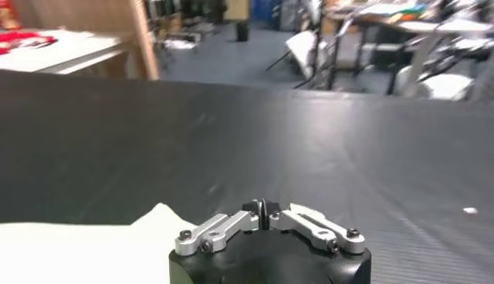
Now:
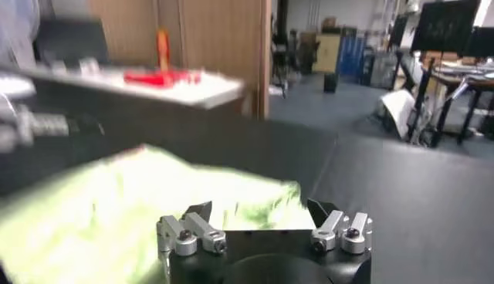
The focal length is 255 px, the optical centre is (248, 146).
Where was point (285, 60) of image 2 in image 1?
[193, 9]
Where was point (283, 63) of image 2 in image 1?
[192, 13]
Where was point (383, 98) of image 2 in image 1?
[288, 41]
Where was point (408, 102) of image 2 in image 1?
[311, 43]
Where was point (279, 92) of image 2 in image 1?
[189, 45]
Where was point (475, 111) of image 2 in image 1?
[365, 46]
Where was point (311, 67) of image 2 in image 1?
[222, 15]
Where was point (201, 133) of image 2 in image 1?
[21, 108]
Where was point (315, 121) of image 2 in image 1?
[228, 73]
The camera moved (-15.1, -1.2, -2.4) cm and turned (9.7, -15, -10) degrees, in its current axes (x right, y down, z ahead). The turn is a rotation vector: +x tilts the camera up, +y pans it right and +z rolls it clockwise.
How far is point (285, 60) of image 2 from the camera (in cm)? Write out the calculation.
Match in image 1: (193, 9)
Lens distortion: small
Corrected for the turn = (193, 9) rotated by (-9.7, 15, 10) degrees = (281, 60)
Shift in x = 281 − 285 = -4 px, too small to triangulate
Estimated depth ≈ 636.4 cm
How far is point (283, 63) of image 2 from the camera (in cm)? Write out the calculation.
Match in image 1: (192, 13)
Lens distortion: small
Corrected for the turn = (192, 13) rotated by (-9.7, 15, 10) degrees = (279, 64)
Shift in x = 279 − 283 = -4 px, too small to triangulate
Estimated depth ≈ 639.9 cm
